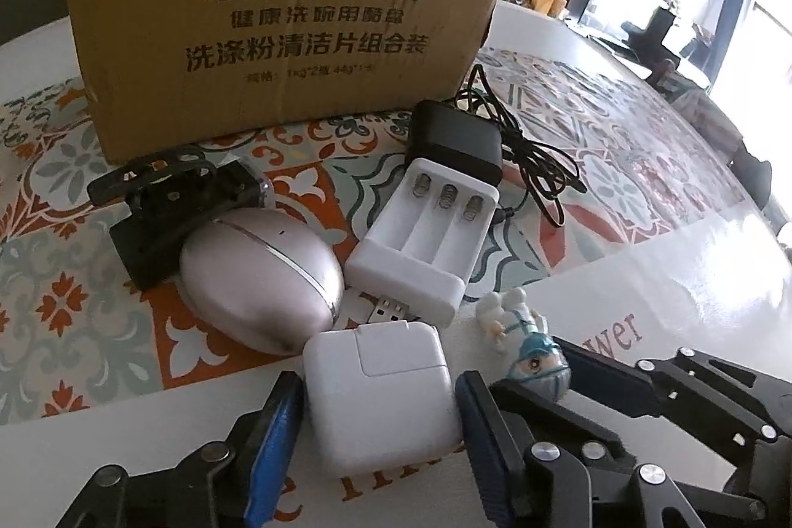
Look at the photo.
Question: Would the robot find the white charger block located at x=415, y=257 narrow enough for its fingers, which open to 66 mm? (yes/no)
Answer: Yes.

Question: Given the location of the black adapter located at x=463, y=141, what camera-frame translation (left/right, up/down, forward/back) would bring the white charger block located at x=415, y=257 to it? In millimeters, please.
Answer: 29 to the right, 64 up and 27 forward

